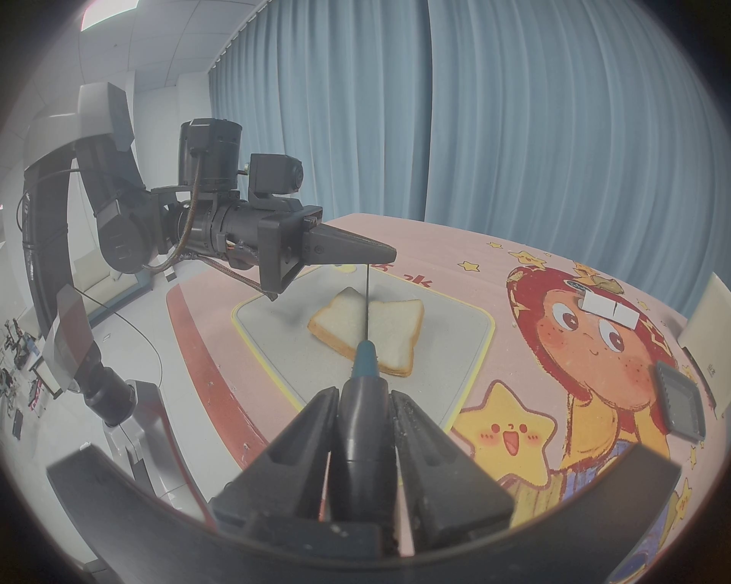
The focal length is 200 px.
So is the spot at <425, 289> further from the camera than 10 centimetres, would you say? Yep.
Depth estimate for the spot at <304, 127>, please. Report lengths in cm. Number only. 114.3
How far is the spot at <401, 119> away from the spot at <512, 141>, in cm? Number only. 52.9
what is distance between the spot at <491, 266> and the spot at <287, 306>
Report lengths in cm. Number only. 32.5
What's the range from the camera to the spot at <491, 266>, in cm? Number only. 30.4
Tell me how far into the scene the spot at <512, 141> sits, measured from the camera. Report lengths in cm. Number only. 58.8
